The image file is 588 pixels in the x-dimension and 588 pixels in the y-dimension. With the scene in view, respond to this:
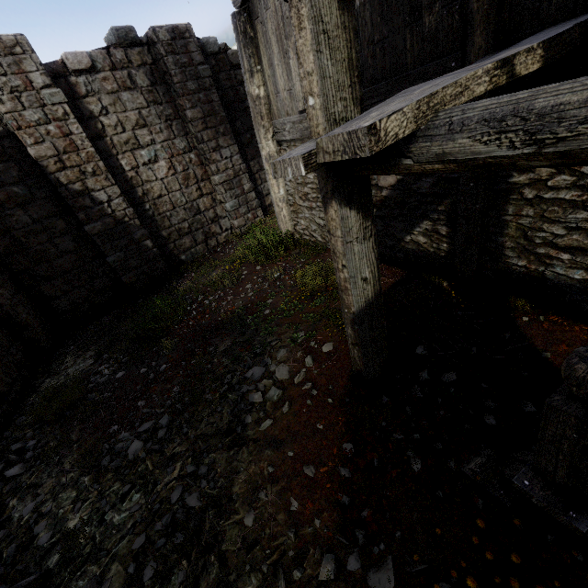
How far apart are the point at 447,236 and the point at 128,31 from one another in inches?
390

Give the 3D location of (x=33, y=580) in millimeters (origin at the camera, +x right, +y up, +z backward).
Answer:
(-2357, -2589, -2660)

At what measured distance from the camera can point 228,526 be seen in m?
2.68

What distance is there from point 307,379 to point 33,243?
26.8ft

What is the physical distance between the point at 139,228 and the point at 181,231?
149 cm

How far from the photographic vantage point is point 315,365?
406 centimetres

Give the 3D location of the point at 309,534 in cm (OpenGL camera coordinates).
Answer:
(12, -198, -242)

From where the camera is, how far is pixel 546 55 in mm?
1822

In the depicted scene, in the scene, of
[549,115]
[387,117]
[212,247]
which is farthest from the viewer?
[212,247]

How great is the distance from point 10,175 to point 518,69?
982 centimetres

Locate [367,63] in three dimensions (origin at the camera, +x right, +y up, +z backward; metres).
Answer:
(1.04, 3.23, -4.12)

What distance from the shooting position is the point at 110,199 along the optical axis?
8156 mm

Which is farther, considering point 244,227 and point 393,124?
point 244,227

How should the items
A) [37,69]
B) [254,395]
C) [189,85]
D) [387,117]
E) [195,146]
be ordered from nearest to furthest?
[387,117]
[254,395]
[37,69]
[189,85]
[195,146]

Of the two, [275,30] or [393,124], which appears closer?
[393,124]

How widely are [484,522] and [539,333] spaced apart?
2229 mm

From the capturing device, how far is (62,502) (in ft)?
11.3

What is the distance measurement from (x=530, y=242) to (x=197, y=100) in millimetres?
9812

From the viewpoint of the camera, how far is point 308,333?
4629 mm

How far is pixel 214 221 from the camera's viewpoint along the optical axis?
10789mm

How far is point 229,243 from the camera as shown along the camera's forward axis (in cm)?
1055

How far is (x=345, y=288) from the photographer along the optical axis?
287cm

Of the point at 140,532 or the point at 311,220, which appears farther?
the point at 311,220
